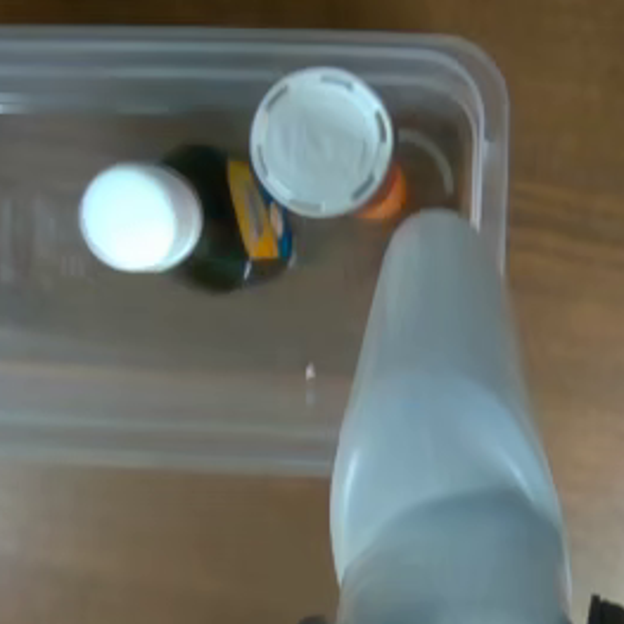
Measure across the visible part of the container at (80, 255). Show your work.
True span ≈ 19.2 cm
Edges: (76, 459), (85, 29)
Apparent span = √((85 - 76)² + (459 - 29)²) = 430 px
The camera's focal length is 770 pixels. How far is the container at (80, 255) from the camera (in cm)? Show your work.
Depth = focal length × true span / apparent span = 770 × 19.2 / 430 = 34.4 cm
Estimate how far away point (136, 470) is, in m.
0.363
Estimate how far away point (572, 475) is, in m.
0.345
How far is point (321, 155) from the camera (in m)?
0.187
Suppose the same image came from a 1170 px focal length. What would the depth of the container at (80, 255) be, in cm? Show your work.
Depth = focal length × true span / apparent span = 1170 × 19.2 / 430 = 52.2 cm
